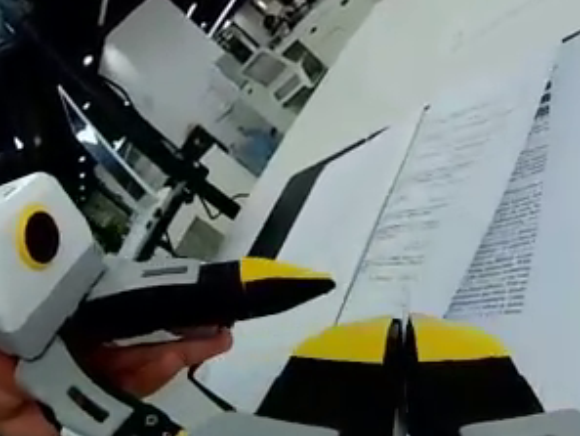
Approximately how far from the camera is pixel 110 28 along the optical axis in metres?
4.39

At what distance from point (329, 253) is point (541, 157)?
19.7 centimetres

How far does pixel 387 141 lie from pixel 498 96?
0.13 meters

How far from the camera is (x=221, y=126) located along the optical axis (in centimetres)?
439.5

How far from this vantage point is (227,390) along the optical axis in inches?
13.99

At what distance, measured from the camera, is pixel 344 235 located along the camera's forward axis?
0.34 meters

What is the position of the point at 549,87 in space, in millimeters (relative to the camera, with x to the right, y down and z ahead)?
(163, -80, 214)

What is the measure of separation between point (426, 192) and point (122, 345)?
0.22 m

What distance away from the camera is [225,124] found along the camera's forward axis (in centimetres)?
439.8

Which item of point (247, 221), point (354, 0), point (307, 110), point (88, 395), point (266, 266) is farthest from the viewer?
point (354, 0)

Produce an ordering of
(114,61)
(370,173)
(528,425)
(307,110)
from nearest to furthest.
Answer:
1. (528,425)
2. (370,173)
3. (307,110)
4. (114,61)

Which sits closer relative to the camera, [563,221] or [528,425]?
[528,425]

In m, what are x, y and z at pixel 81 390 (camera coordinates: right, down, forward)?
(-0.091, 0.075, 0.148)

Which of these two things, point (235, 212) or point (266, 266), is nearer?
point (266, 266)

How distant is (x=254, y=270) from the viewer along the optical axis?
213mm

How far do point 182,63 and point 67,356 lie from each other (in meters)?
4.73

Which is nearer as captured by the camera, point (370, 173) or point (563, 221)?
point (563, 221)

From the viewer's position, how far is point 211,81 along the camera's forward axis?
14.565 ft

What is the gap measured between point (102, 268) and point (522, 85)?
29.1 cm

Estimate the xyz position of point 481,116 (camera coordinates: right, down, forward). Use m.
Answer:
(0.135, -0.070, 0.263)

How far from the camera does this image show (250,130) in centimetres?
432.1

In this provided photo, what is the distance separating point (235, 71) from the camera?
376.8cm

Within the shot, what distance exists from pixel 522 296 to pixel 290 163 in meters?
0.54
